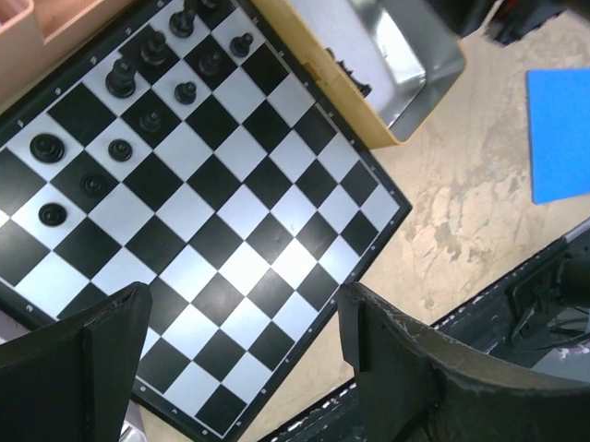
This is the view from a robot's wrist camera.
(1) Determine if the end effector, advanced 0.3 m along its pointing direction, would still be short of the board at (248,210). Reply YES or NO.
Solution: NO
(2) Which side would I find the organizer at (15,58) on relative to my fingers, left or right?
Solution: left
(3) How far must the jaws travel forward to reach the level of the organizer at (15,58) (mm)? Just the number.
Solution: 129
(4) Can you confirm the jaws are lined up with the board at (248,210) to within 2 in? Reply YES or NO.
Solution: NO
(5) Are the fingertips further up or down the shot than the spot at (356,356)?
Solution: up
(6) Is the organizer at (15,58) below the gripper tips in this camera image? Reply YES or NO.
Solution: NO
